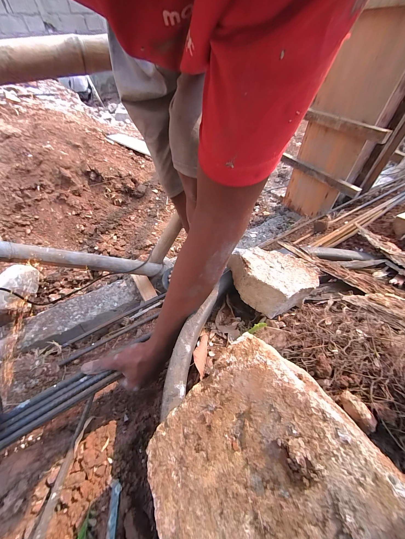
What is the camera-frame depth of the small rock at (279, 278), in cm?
31.4
